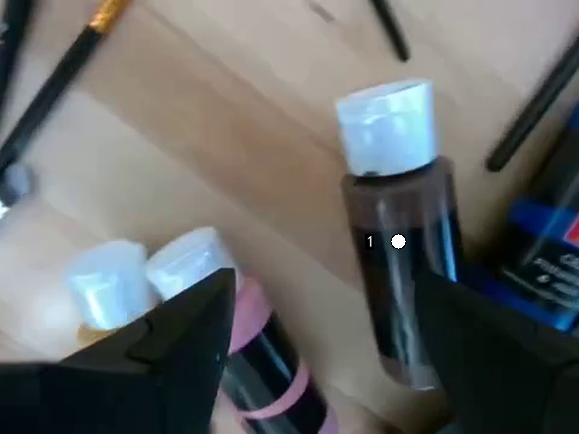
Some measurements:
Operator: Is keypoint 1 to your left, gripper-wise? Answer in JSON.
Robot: {"result": false}
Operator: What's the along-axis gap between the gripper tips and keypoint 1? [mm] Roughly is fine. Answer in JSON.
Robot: {"result_mm": 10}
